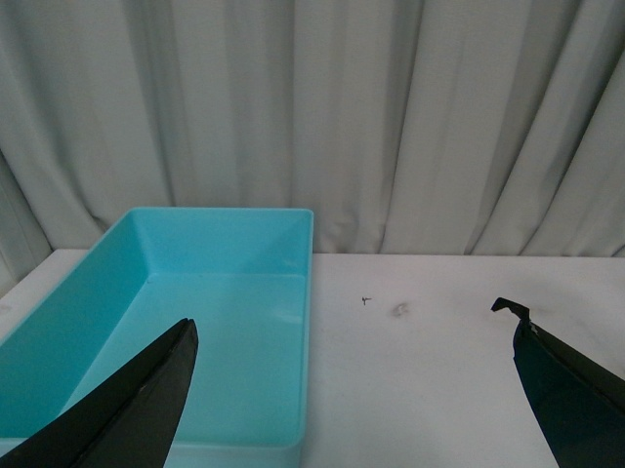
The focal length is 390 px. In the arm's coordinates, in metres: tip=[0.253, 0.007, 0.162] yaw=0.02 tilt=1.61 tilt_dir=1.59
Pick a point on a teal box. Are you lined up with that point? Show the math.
Teal box: pixel (239, 356)
Where the gripper would land if lowered straight down: below the image
Gap right in the image ≈ -0.082 m
Gap up in the image ≈ 0.237 m
Image right, in the arm's axes = (cos(yaw), sin(yaw)) = (cos(0.02), sin(0.02)) = (1.000, 0.020)
Image up, in the arm's axes = (-sin(yaw), cos(yaw)) = (-0.020, 1.000)
Move = gap right × image right + gap up × image up = -0.082 × (1.000, 0.020) + 0.237 × (-0.020, 1.000) = (-0.087, 0.235) m
Goal = tip + move = (0.253, 0.007) + (-0.087, 0.235) = (0.166, 0.242) m
Length of the move = √((-0.087)² + 0.235²) = 0.251 m
Lined up (within 0.02 m)? 0.251 ≥ 0.02, so no
